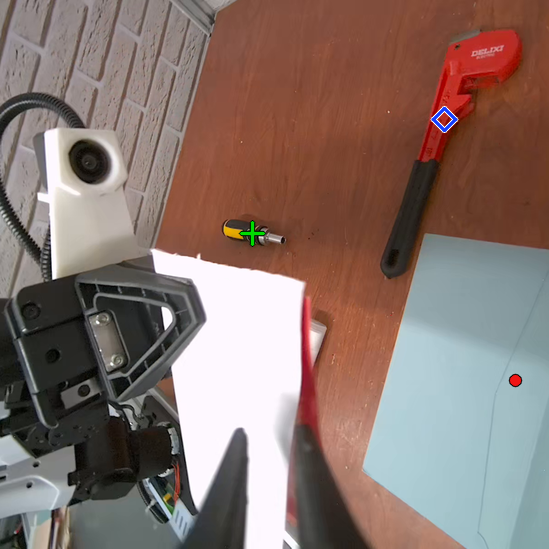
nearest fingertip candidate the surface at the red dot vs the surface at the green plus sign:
the surface at the red dot
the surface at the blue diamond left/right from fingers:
right by 16cm
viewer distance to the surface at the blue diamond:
29cm
